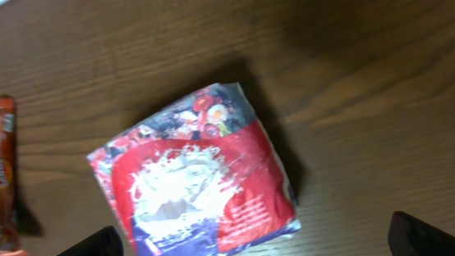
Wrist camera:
[INFO] required lateral move for the small orange packet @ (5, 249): left
[INFO] the small orange packet camera depth (cm): 26
